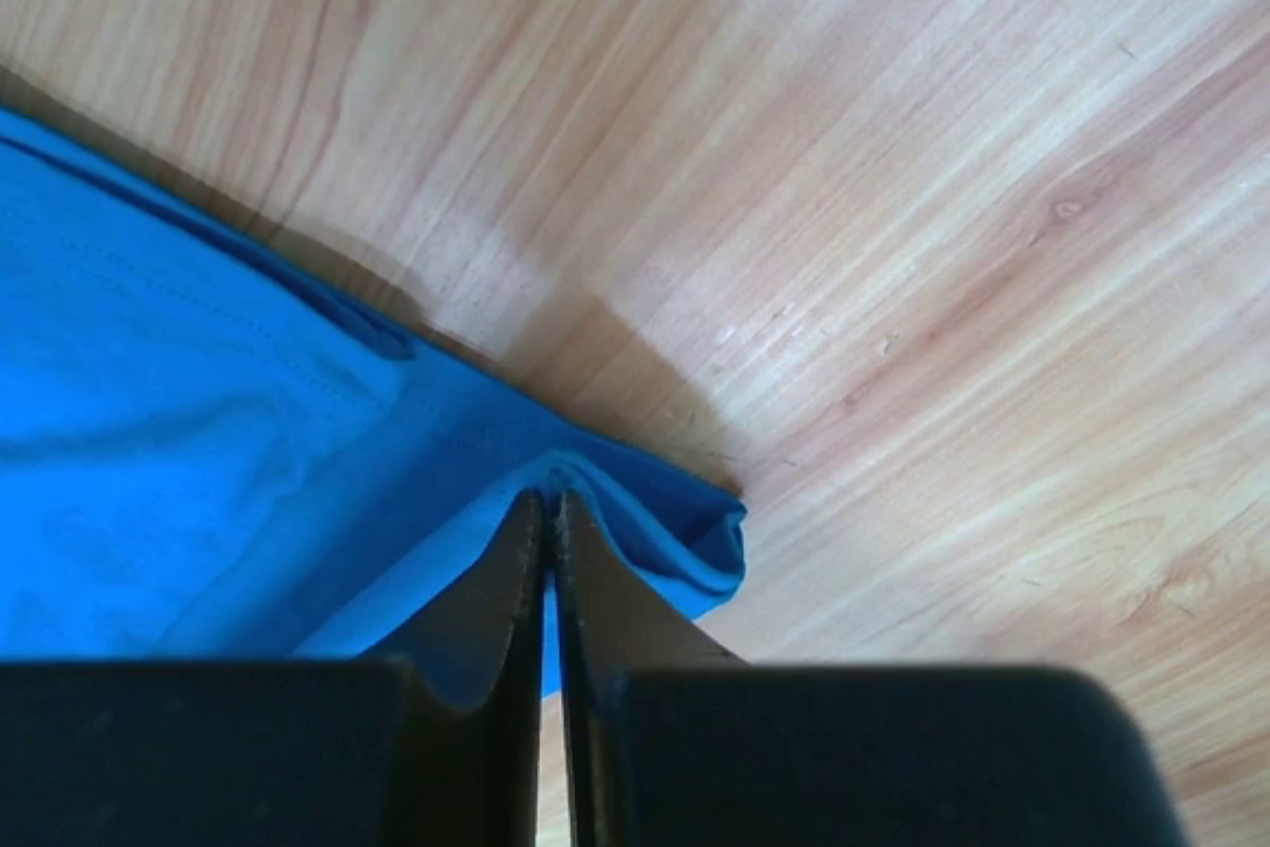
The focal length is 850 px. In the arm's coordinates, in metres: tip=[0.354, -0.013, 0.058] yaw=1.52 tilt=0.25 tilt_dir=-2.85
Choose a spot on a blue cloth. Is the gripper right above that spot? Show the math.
Blue cloth: at (152, 444)
Going straight down, the gripper lands at: (569, 381)
Error right in the image ≈ -0.096 m
Error up in the image ≈ -0.018 m
Image right, in the arm's axes = (cos(yaw), sin(yaw)) = (cos(1.52), sin(1.52)) = (0.051, 0.999)
Image up, in the arm's axes = (-sin(yaw), cos(yaw)) = (-0.999, 0.051)
Move = error right * image right + error up * image up = -0.096 * (0.051, 0.999) + (-0.018) * (-0.999, 0.051) = (0.013, -0.097) m
New position = tip + move = (0.354, -0.013) + (0.013, -0.097) = (0.367, -0.110) m
Length of the move = sqrt(0.013^2 + (-0.097)^2) = 0.098 m
Lined up (within 0.02 m)? 0.098 >= 0.02, so no
